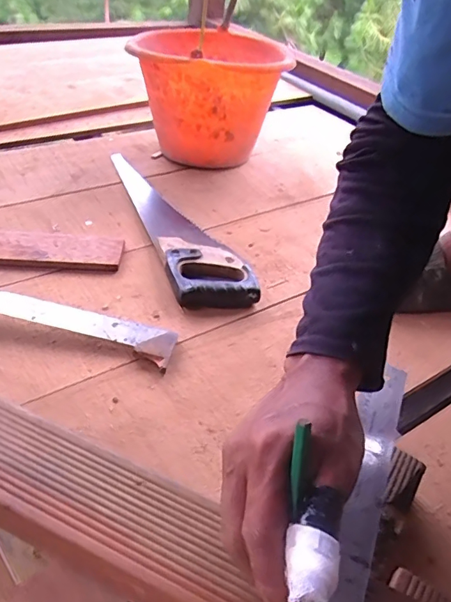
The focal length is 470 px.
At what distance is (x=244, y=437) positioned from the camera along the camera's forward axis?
0.276m

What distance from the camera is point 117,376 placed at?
524 mm

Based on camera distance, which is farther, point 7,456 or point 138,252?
point 138,252

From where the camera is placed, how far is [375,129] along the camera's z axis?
0.377 metres

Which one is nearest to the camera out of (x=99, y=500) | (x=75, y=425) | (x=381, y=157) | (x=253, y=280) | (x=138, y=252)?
(x=99, y=500)

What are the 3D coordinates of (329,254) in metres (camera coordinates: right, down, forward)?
(0.083, -0.037, 0.375)

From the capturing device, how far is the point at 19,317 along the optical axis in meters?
0.555

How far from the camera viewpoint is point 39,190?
0.805 metres

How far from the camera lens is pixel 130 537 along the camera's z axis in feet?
1.028

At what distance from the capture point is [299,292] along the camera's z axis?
0.659m

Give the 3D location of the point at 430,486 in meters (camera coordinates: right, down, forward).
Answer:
(0.199, 0.180, 0.458)

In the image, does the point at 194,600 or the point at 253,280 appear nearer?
the point at 194,600

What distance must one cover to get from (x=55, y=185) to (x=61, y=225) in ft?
0.436

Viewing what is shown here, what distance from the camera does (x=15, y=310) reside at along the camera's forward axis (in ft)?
1.817

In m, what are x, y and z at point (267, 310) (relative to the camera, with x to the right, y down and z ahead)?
(0.056, 0.013, 0.626)

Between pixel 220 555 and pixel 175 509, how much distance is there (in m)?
0.045

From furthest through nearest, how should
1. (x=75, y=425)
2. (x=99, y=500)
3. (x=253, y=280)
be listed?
(x=253, y=280) → (x=75, y=425) → (x=99, y=500)

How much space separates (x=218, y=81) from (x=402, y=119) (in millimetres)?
513

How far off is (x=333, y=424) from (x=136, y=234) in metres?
0.527

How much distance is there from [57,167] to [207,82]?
1.037ft

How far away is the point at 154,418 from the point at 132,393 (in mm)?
41

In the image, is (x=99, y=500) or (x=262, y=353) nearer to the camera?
(x=99, y=500)

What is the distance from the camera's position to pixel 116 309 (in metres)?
0.600
